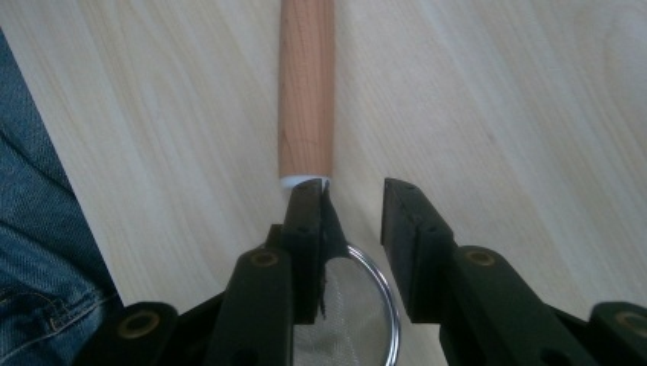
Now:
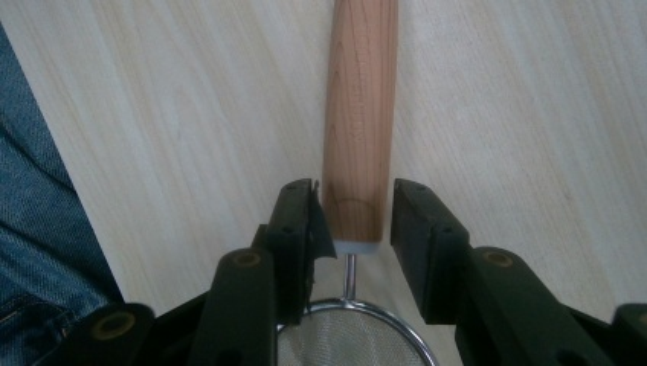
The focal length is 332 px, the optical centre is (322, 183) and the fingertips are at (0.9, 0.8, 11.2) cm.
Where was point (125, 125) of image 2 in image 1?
[113, 112]
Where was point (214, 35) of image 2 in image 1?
[186, 29]
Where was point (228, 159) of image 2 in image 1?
[201, 132]
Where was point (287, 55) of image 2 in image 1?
[248, 41]
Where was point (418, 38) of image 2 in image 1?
[354, 18]
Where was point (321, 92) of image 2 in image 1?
[277, 68]
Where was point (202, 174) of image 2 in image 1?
[178, 146]
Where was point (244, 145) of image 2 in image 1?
[215, 118]
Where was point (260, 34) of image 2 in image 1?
[224, 25]
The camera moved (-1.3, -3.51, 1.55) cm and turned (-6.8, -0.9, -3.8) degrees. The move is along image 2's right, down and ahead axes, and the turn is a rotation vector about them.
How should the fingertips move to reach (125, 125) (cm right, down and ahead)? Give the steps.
In image 1: (113, 112)
Lens distortion: small
Without the rotation = (113, 112) rotated by (6.8, 0.9, 3.8) degrees = (120, 56)
Parallax in y = 56 - 125 = -69 px
Pixels from centre = 56 - 183 = -127 px
Depth = (focal length * move down - pixels from centre * move ahead) / parallax = (332 * (-3.51) - (-127) * 1.55) / (-69) = (-1165.32 - (-196.85)) / (-69) = -968.47 / (-69) = 14.0 cm
Right of the camera = (x - centre x) * depth / focal length = (125 - 322) * 14.0 / 332 = -8.3 cm
Down from the camera = (y - centre y) * depth / focal length = (125 - 183) * 14.0 / 332 = -2.4 cm
Offset = (right, down, depth) - fingertips = (-8.3, -2.4, 14.0) - (0.9, 0.8, 11.2) = (-9.2, -3.2, 2.8) cm
Between the fingers? no
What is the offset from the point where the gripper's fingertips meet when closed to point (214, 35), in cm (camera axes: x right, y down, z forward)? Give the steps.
In image 1: (186, 29)
Lens distortion: small
Without the rotation = (186, 29) rotated by (6.8, 0.9, 3.8) degrees = (196, -30)
Parallax in y = -30 - 35 = -65 px
Pixels from centre = -30 - 183 = -213 px
Depth = (focal length * move down - pixels from centre * move ahead) / parallax = (332 * (-3.51) - (-213) * 1.55) / (-65) = (-1165.32 - (-330.15)) / (-65) = -835.17 / (-65) = 12.8 cm
Right of the camera = (x - centre x) * depth / focal length = (214 - 322) * 12.8 / 332 = -4.2 cm
Down from the camera = (y - centre y) * depth / focal length = (35 - 183) * 12.8 / 332 = -5.7 cm
Offset = (right, down, depth) - fingertips = (-4.2, -5.7, 12.8) - (0.9, 0.8, 11.2) = (-5.1, -6.5, 1.6) cm
Between the fingers? no
